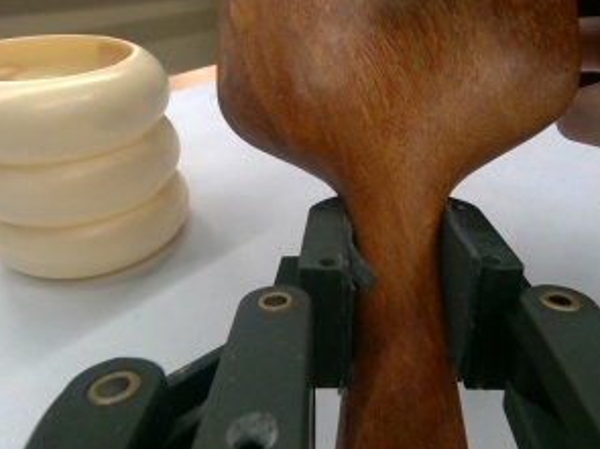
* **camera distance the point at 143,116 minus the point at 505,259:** 14.0 centimeters
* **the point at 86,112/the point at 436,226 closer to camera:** the point at 436,226
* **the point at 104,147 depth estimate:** 20.5 centimeters
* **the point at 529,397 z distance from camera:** 6.7 centimeters
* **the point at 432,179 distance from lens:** 9.1 centimeters
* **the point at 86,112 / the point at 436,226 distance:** 16.3 centimeters
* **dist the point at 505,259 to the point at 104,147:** 18.4 centimeters
